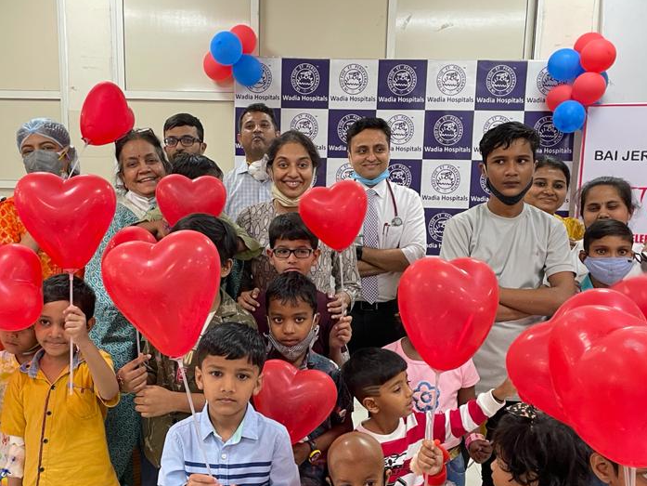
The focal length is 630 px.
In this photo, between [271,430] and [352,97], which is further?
[352,97]

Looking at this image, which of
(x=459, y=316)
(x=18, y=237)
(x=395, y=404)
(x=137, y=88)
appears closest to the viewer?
(x=459, y=316)

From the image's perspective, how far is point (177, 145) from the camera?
9.12 ft

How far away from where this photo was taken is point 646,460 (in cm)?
82

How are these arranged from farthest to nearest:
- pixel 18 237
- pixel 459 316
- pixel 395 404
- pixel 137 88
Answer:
pixel 137 88 → pixel 18 237 → pixel 395 404 → pixel 459 316

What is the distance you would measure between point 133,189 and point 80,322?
923 millimetres

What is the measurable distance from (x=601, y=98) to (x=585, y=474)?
3.69 m

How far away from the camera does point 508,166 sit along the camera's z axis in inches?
76.5

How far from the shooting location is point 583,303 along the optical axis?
1.10 metres

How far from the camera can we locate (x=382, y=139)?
95.3 inches

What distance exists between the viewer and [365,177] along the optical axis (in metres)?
2.43

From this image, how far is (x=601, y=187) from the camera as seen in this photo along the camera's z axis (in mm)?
2413

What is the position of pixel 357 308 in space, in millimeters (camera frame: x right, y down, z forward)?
(122, 239, 2264)

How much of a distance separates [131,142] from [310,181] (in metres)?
0.66

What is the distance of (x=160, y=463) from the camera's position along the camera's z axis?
1.58 m

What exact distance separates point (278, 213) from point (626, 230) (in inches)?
46.3

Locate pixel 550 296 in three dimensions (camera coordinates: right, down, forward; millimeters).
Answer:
(677, 164, 1920)

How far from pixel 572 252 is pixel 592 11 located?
279cm

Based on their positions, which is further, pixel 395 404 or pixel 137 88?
pixel 137 88

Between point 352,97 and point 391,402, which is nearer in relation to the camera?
point 391,402

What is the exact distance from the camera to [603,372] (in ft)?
2.65

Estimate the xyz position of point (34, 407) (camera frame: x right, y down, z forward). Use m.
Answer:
(-0.75, 0.42, 1.55)

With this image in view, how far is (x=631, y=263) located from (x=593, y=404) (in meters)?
1.51
